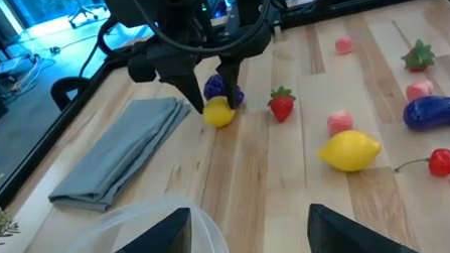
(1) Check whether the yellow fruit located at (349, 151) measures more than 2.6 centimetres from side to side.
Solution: Yes
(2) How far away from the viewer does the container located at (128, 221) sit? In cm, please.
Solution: 40.1
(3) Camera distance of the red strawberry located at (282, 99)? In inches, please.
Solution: 17.7
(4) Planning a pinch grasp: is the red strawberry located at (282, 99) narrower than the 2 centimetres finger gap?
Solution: No
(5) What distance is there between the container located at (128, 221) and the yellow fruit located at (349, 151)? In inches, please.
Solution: 10.6
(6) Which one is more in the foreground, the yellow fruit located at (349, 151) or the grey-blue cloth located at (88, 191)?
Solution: yellow fruit
